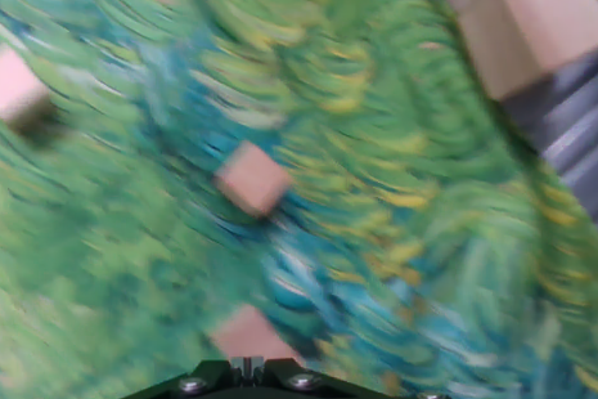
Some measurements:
(1) Tell me how wide the block at (252, 180) is.
Solution: 3.3 centimeters
